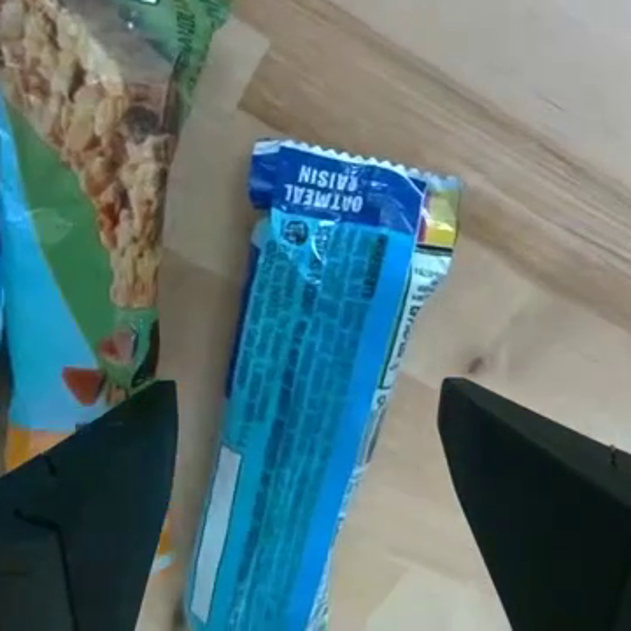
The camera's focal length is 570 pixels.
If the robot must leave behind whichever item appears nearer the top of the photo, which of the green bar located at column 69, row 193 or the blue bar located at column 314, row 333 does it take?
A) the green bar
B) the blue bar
B)
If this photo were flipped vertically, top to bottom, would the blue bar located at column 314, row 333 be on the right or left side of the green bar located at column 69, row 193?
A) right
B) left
A)
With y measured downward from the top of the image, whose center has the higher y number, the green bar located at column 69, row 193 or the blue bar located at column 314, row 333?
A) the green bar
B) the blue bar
B)
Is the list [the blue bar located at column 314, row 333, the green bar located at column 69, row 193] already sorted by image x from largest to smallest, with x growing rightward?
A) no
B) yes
B)
